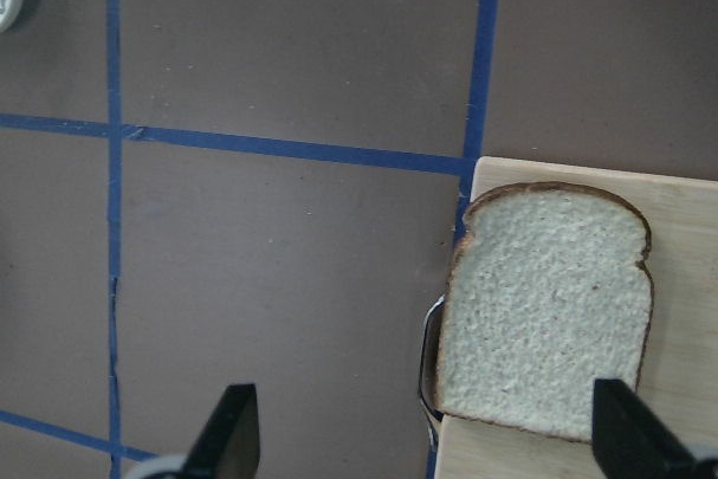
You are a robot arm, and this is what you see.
[request] With respect to the gripper, is the bread at pixel (548, 306) located on the left or on the right? Format: JSON
[reply] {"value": "right"}
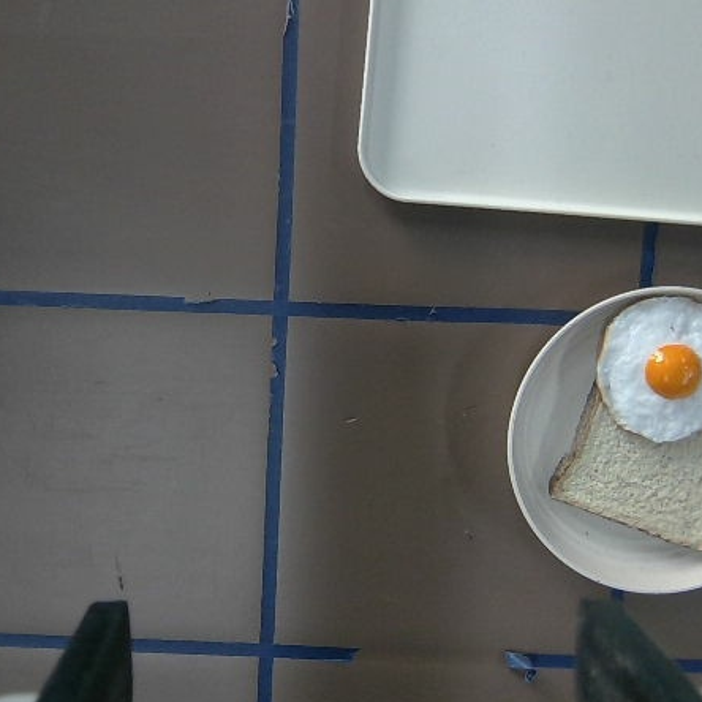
[request] With respect to the gripper, is the tray at pixel (604, 97) located on the left or on the right? Format: JSON
[reply] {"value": "right"}
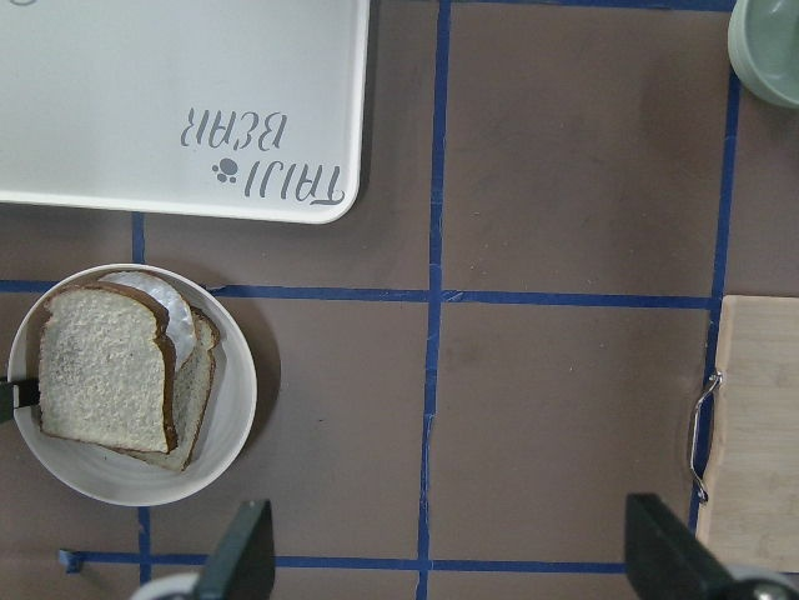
[request] With respect to the gripper, is the plate at pixel (112, 478) located on the left or on the right? Format: JSON
[reply] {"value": "left"}
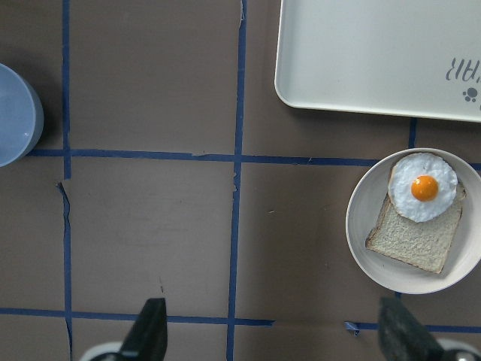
[request] With respect to the gripper, is the tray at pixel (381, 56) located on the left or on the right? Format: JSON
[reply] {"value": "right"}
